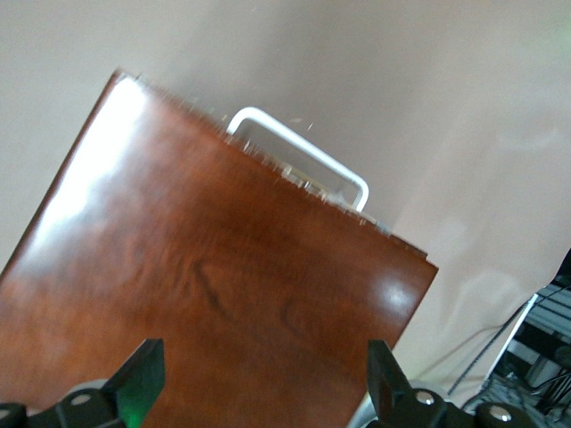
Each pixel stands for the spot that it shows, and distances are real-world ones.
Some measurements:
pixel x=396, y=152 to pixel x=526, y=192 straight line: 31 cm.
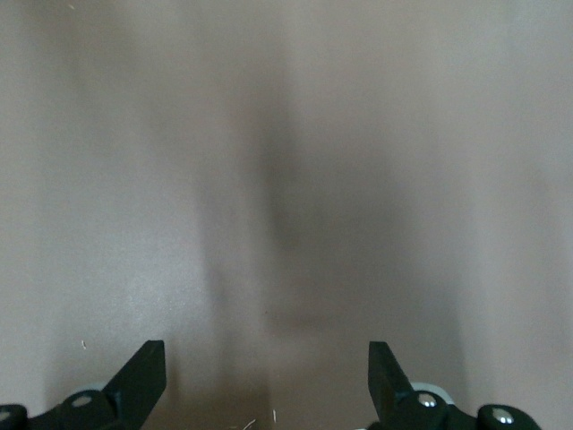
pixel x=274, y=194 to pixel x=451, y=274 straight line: 19 cm.
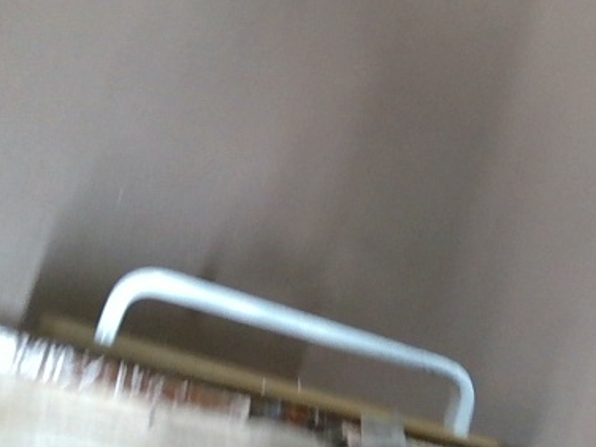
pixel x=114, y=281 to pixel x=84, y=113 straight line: 11 cm.
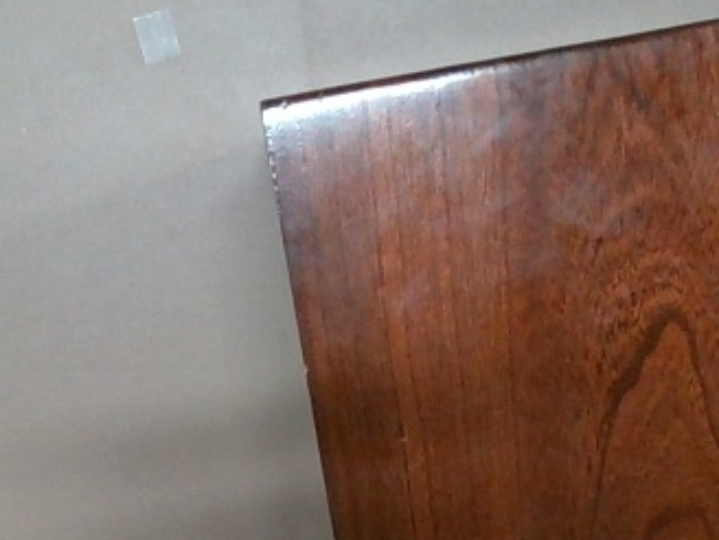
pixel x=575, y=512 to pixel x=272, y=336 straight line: 26 cm.
